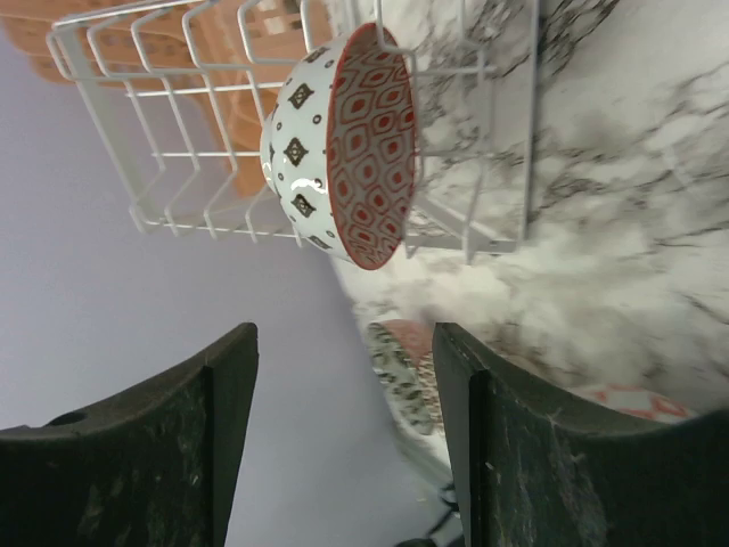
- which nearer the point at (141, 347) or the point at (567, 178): the point at (567, 178)
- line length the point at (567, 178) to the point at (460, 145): 86 millimetres
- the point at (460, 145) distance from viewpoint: 293 millimetres
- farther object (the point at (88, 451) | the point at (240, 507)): the point at (240, 507)
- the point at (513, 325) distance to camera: 324 millimetres
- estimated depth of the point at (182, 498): 84 millimetres
